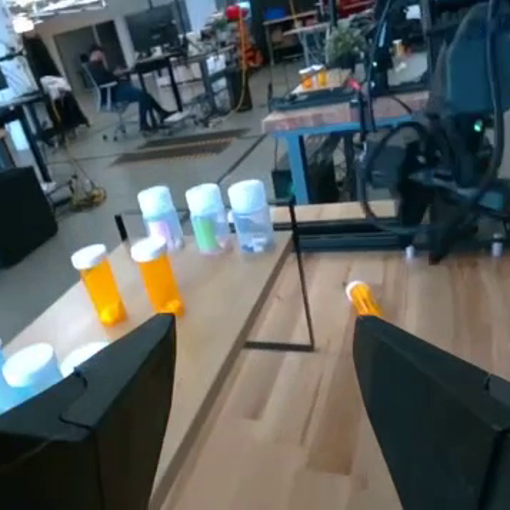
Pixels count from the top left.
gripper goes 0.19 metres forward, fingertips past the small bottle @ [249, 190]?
No

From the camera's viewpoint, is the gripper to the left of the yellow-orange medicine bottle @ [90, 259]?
No

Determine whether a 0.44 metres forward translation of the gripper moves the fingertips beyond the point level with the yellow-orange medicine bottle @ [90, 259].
Yes

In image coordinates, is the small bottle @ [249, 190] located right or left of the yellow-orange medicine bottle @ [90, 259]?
right

